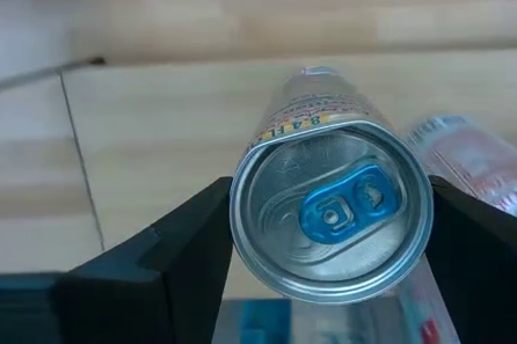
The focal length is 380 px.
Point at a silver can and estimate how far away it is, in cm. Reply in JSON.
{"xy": [330, 203], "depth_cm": 9.5}
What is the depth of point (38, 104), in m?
0.316
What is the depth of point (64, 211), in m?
0.352
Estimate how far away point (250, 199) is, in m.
0.095
